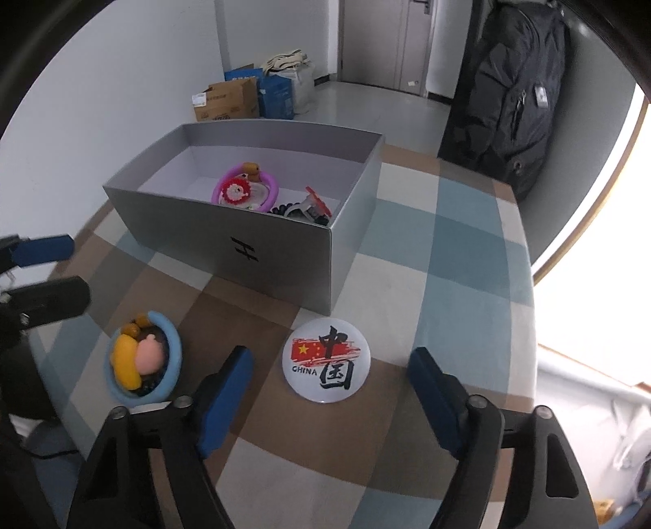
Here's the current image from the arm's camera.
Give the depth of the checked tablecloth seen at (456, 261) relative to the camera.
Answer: about 0.155 metres
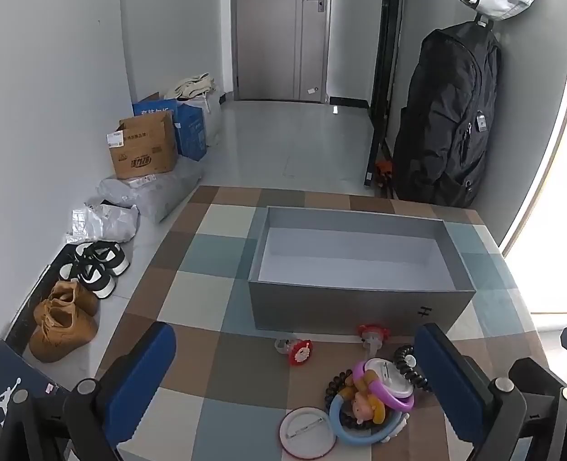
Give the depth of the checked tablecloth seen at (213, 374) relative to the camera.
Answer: about 0.196 metres
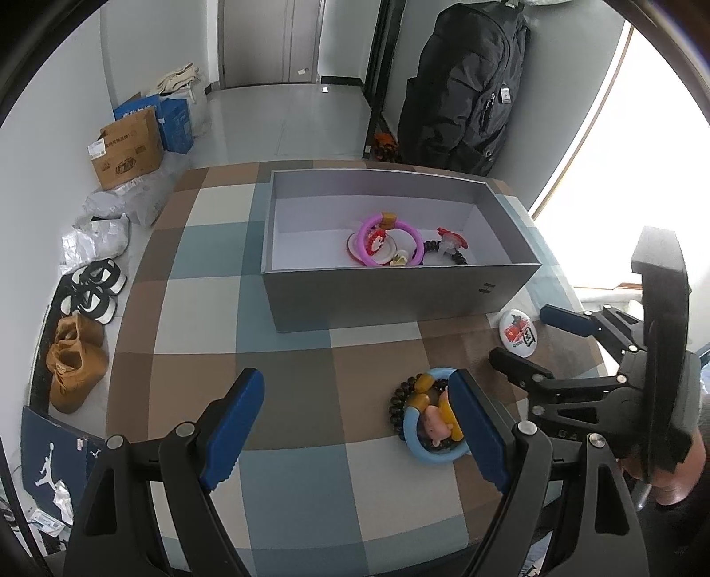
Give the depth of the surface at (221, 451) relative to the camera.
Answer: about 0.067 metres
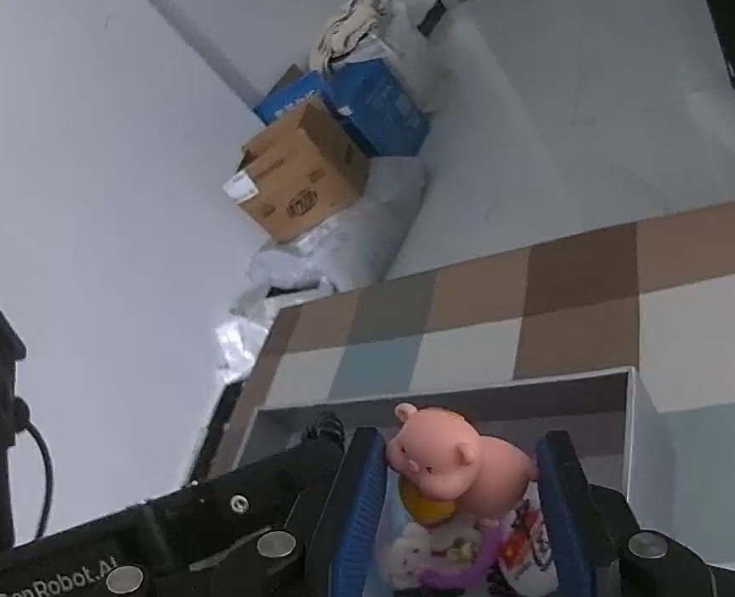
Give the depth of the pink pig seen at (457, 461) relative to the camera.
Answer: about 0.105 metres
